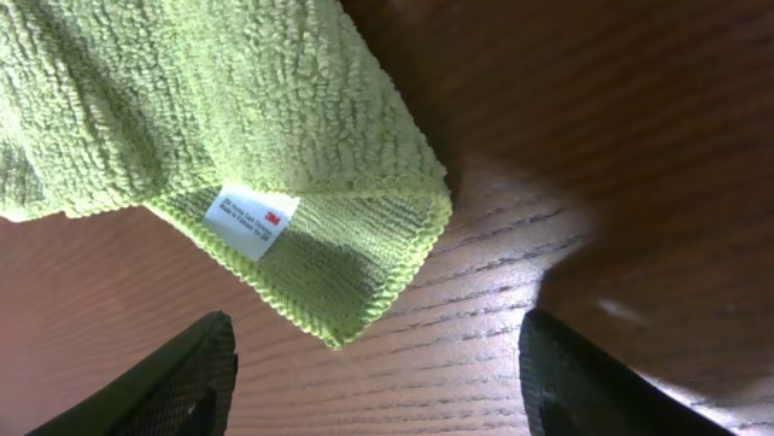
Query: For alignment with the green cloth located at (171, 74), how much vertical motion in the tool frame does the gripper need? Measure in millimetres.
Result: up 49 mm
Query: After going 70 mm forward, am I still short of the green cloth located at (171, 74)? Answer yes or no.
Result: no
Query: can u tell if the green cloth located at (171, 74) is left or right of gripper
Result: left
